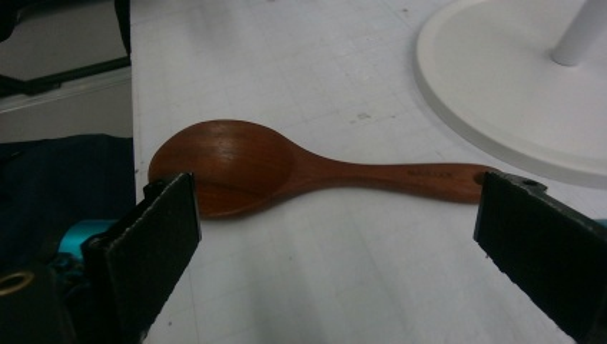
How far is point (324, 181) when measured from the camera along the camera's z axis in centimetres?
18.2

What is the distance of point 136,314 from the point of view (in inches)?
2.50

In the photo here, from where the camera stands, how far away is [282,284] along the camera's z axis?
159 millimetres

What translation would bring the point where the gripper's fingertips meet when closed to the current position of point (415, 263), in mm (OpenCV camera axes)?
(49, 41, 47)

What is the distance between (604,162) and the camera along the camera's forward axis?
0.171 meters

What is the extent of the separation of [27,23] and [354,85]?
7.045 ft

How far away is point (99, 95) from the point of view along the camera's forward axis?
4.123 ft

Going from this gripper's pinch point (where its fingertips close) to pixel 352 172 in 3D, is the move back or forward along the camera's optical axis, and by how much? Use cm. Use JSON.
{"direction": "forward", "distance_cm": 7.0}

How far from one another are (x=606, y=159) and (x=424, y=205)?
102mm

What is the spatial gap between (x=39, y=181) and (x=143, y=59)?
15.0cm

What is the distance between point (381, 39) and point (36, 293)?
0.284m

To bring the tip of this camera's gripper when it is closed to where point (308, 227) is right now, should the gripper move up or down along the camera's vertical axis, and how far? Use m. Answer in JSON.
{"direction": "down", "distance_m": 0.025}

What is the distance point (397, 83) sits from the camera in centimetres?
23.9

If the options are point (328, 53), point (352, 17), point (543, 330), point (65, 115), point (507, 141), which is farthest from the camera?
point (65, 115)

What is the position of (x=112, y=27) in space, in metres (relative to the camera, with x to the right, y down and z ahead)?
(-0.940, -0.707, 1.521)

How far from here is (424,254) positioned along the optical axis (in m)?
0.162

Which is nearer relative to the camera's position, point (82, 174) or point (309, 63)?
point (309, 63)

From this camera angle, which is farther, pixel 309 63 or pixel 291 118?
pixel 309 63

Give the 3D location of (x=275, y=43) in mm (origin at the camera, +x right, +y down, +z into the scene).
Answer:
(-25, -116, 281)

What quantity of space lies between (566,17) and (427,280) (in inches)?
9.99

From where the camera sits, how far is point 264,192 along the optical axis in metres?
0.182

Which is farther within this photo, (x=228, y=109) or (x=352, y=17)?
(x=352, y=17)

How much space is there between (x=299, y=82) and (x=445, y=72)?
0.357 ft

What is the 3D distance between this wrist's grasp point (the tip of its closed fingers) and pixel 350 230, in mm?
68

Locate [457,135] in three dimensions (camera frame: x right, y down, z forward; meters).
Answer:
(0.103, -0.024, 0.206)

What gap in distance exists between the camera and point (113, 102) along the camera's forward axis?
122.5 cm

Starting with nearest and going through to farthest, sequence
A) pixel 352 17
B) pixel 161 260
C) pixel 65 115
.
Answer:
1. pixel 161 260
2. pixel 352 17
3. pixel 65 115
